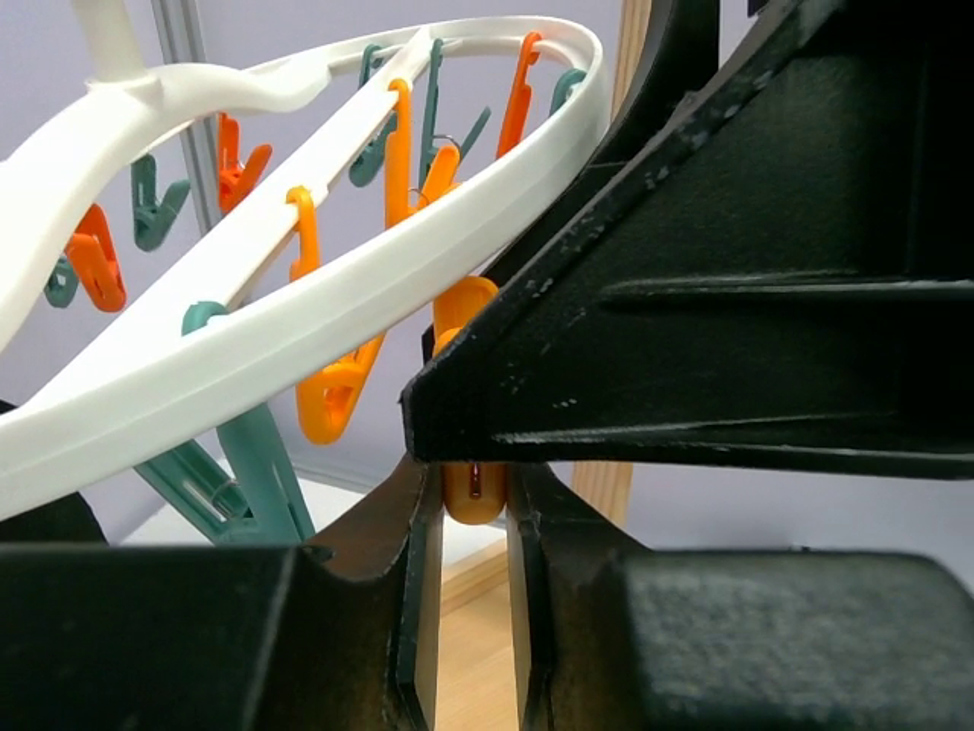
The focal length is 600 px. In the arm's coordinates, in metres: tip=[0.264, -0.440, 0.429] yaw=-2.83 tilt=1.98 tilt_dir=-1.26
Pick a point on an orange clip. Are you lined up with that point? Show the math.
Orange clip: pixel (472, 491)
Going straight down, the gripper lands at: (481, 448)
Error right in the picture ≈ -0.002 m
Error up in the picture ≈ -0.027 m
Picture right, in the arm's axes = (cos(yaw), sin(yaw)) = (cos(-2.83), sin(-2.83)) = (-0.952, -0.307)
Picture up, in the arm's axes = (-sin(yaw), cos(yaw)) = (0.307, -0.952)
Move = error right × picture right + error up × picture up = -0.002 × (-0.952, -0.307) + (-0.027) × (0.307, -0.952) = (-0.006, 0.026) m
Target = tip + move = (0.264, -0.440) + (-0.006, 0.026) = (0.258, -0.414) m
Length of the move = √((-0.006)² + 0.026²) = 0.027 m
Lined up (within 0.02 m)? 0.027 ≥ 0.02, so no
